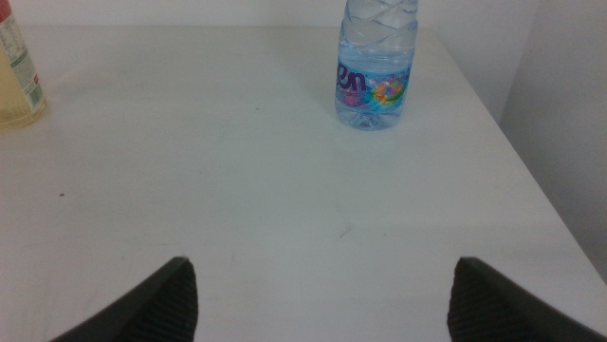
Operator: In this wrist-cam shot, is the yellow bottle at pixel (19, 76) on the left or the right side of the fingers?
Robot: Left
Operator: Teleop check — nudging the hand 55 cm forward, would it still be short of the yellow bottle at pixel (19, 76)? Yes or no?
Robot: No
